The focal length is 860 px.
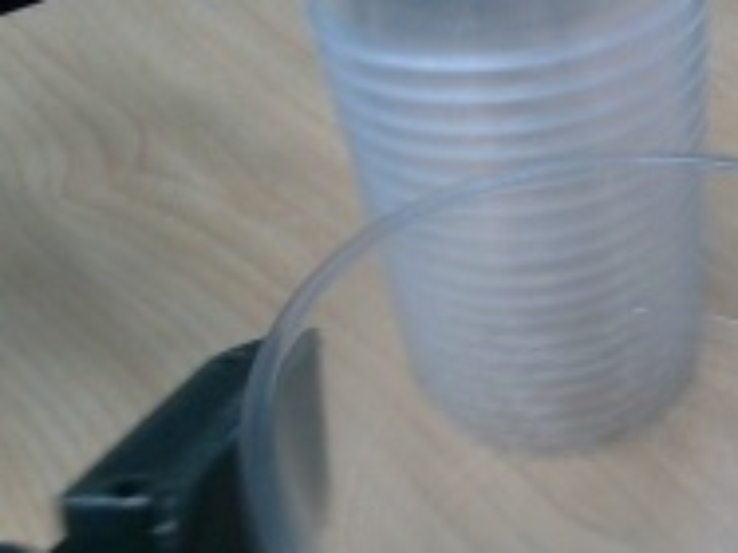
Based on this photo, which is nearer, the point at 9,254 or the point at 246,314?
the point at 246,314

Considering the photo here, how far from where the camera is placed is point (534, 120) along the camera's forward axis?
13.3cm

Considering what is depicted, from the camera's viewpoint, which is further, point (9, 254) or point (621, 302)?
point (9, 254)

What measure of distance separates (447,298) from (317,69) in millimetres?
221

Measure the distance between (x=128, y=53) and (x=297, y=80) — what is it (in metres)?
0.094

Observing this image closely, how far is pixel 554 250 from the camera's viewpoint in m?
0.148

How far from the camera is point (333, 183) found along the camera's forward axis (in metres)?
0.290

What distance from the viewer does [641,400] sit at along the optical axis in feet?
0.577

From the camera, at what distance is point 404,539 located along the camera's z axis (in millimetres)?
173

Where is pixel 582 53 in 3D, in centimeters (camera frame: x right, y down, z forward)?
(3.2, -3.4, 12.8)

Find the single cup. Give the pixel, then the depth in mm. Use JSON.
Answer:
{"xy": [680, 527], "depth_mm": 160}

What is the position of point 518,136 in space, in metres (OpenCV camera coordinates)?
(0.024, -0.022, 0.135)

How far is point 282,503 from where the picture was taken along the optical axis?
8.1cm

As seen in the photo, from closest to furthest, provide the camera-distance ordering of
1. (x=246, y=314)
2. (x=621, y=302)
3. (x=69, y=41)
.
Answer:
(x=621, y=302) → (x=246, y=314) → (x=69, y=41)

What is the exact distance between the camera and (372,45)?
139 millimetres

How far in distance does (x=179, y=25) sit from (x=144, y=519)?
0.382m

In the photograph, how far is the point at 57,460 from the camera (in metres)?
0.216

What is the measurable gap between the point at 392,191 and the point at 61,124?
242 mm
